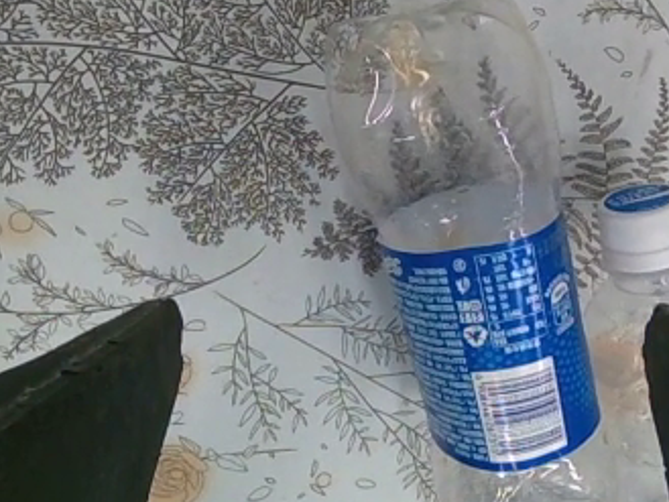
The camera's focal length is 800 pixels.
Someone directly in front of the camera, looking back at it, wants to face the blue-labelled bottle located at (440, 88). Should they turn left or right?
Left.
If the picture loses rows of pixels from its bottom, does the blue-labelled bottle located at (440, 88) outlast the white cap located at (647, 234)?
Yes.
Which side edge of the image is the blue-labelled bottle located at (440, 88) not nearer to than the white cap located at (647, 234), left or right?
Right.
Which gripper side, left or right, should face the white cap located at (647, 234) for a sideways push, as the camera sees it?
Right.
